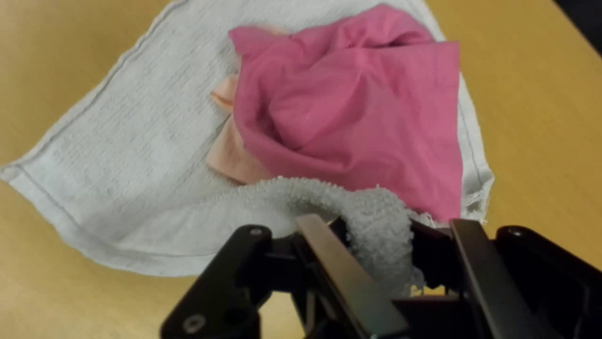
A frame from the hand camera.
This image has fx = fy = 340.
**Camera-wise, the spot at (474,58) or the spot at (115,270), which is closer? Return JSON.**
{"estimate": "spot at (115,270)"}

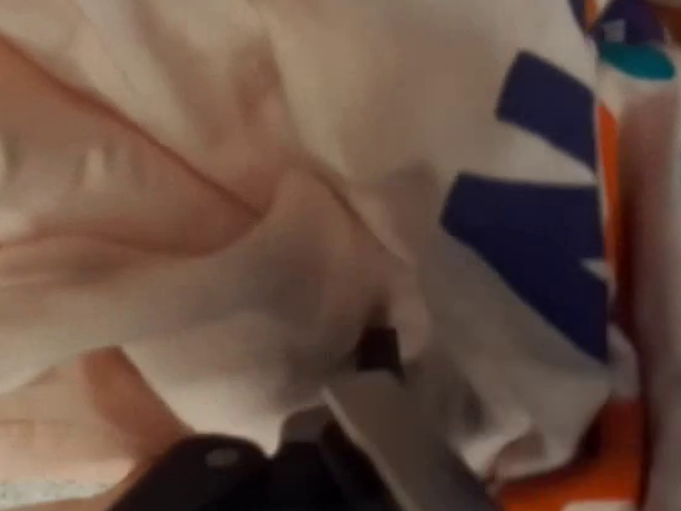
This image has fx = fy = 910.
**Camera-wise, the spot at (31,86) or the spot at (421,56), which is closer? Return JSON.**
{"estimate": "spot at (421,56)"}

